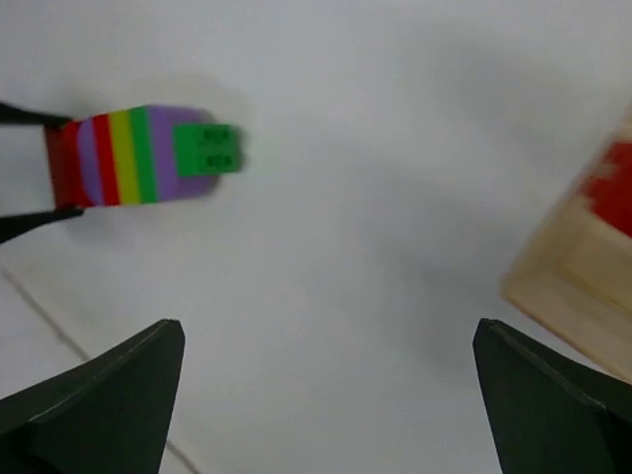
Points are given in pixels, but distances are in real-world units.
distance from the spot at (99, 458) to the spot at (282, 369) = 27 centimeters
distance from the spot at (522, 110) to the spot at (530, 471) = 20 centimeters
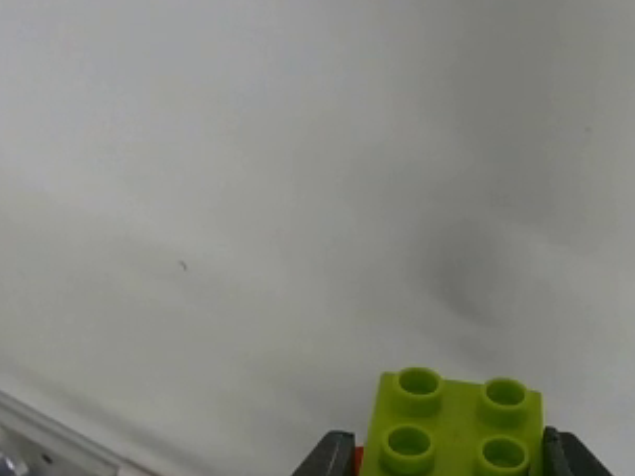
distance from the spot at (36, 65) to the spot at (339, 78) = 12 centimeters
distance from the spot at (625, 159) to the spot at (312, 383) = 16 centimeters
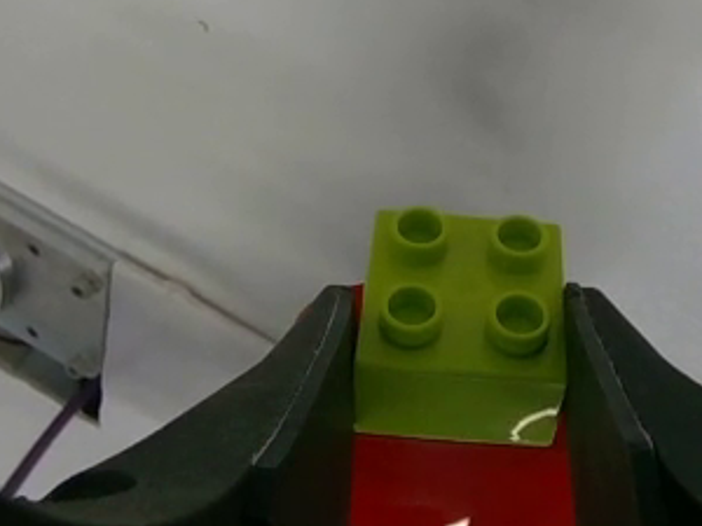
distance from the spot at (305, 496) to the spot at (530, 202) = 23 centimeters
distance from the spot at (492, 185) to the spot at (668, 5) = 9 centimeters
